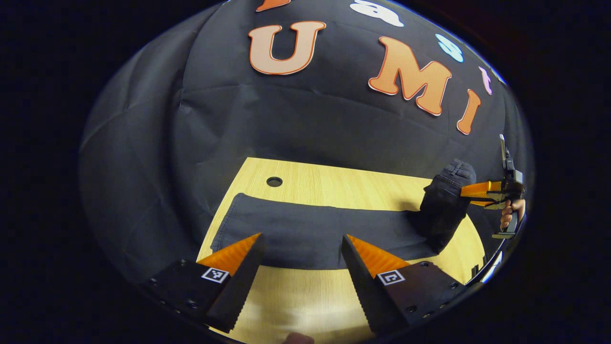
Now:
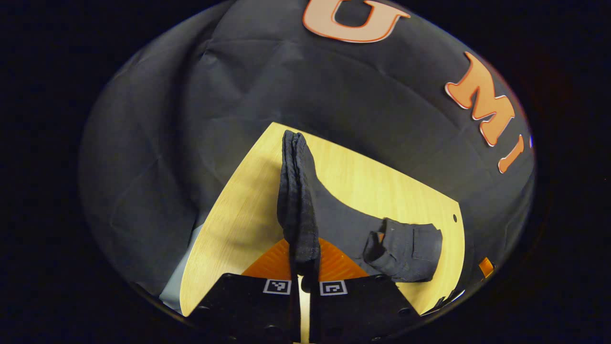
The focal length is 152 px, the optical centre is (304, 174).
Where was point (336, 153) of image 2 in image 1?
[303, 170]
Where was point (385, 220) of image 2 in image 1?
[359, 213]
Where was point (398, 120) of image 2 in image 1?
[343, 127]
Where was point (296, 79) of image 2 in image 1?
[254, 118]
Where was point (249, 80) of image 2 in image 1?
[221, 126]
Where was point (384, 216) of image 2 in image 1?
[358, 211]
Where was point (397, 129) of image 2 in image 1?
[346, 135]
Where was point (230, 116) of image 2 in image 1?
[213, 158]
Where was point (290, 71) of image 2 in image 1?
[248, 113]
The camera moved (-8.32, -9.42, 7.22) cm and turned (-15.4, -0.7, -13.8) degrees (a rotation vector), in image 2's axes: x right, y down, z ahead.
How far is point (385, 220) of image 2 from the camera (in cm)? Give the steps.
Match in image 1: (359, 213)
Lens distortion: too large to triangulate
Estimated depth ≈ 37.2 cm
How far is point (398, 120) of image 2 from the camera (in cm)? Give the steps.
Match in image 1: (343, 127)
Lens distortion: too large to triangulate
Estimated depth ≈ 37.7 cm
